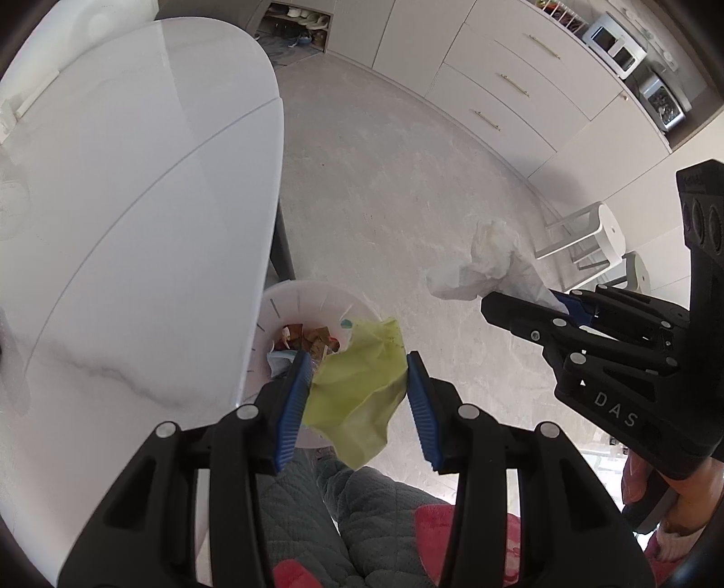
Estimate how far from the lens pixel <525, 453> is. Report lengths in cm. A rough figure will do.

6

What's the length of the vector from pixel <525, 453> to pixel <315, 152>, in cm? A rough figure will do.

123

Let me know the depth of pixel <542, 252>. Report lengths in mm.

1180

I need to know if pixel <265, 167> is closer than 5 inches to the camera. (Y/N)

N.

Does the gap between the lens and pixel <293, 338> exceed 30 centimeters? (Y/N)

Y.

